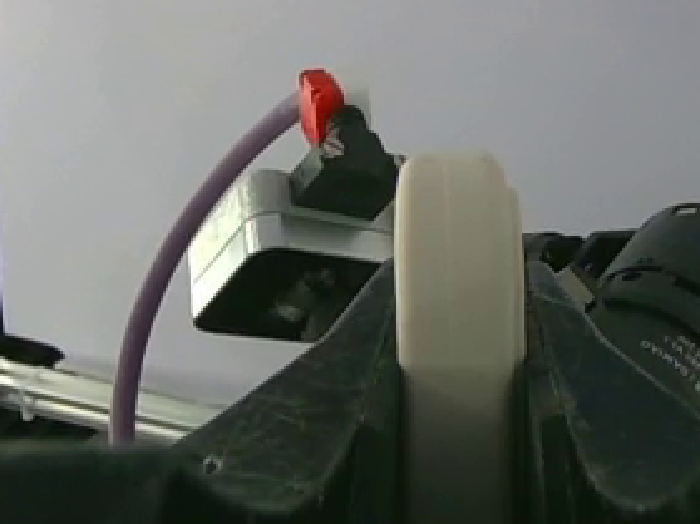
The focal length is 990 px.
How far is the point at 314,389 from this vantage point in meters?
0.093

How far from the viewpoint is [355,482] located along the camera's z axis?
0.067 meters

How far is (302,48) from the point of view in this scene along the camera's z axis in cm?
76.8

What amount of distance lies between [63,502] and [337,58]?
74.6cm

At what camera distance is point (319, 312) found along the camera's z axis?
0.859 ft

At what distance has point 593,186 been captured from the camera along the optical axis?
2.463 feet

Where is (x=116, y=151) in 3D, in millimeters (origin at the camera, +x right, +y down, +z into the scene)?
(-194, -94, 860)

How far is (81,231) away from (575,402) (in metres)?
0.861

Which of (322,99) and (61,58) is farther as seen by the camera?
(61,58)

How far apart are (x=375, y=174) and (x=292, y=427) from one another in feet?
0.553

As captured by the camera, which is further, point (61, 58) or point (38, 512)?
point (61, 58)

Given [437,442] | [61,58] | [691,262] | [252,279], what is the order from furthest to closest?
1. [61,58]
2. [691,262]
3. [252,279]
4. [437,442]

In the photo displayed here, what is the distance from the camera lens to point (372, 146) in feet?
0.834

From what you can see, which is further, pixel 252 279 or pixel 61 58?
pixel 61 58

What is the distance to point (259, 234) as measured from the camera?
0.237 m

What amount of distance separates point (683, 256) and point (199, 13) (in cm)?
57.1

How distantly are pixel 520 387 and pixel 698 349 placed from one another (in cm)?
17.7

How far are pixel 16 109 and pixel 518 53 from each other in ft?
1.423

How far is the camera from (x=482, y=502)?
9.9 centimetres

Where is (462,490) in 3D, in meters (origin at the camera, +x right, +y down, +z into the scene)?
(0.011, 0.022, 0.099)

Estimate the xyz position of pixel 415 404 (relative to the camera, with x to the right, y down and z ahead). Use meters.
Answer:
(0.007, 0.014, 0.102)

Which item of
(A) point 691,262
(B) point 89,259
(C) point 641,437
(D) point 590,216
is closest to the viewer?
(C) point 641,437

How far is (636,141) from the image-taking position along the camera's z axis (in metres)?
0.724
